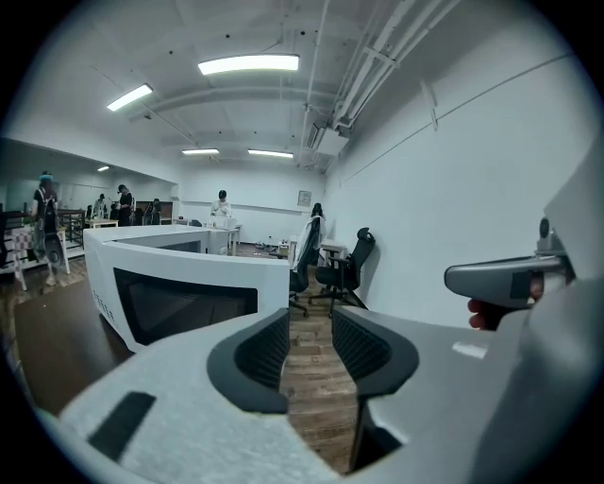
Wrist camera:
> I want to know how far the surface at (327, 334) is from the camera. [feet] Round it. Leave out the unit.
4
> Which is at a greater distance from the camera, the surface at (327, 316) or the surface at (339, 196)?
surface at (339, 196)
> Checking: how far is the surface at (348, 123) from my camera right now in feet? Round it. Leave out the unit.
6
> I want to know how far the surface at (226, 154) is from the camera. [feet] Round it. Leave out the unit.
14
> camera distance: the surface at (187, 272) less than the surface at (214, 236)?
yep
